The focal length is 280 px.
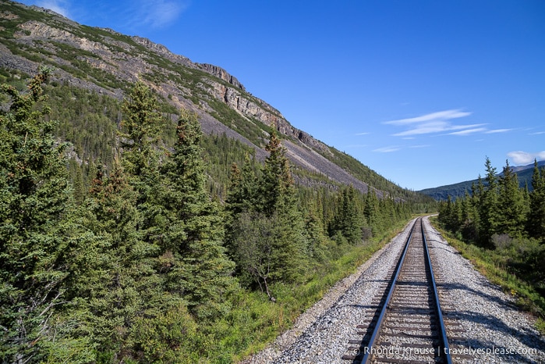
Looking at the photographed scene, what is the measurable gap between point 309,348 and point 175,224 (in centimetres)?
843

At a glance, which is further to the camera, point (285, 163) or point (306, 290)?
point (285, 163)

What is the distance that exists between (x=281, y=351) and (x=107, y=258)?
6.88 meters

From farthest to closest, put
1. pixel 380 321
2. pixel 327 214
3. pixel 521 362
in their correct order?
pixel 327 214
pixel 380 321
pixel 521 362

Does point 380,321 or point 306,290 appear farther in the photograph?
point 306,290

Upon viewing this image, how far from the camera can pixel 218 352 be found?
9000 millimetres

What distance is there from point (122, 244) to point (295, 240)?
13704 millimetres

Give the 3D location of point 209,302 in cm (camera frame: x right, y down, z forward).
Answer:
(-303, 579, 1335)

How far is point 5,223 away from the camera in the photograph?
21.4 ft

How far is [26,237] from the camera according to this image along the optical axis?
273 inches

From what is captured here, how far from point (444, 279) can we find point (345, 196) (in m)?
35.9

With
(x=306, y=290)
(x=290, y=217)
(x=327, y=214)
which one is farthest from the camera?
(x=327, y=214)

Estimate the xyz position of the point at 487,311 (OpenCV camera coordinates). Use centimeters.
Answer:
(687, 412, 887)

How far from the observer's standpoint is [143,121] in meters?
15.6

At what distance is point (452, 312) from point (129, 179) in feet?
46.5

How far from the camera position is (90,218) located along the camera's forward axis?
36.8 feet

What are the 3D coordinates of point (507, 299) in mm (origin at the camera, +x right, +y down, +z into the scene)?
(8715, 4358, 10320)

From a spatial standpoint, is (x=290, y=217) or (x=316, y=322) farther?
(x=290, y=217)

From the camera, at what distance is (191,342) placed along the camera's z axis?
848cm

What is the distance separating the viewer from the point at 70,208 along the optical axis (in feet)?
25.9

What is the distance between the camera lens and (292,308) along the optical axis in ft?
39.4

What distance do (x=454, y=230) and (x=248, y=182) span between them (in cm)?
5488

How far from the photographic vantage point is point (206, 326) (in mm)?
11266
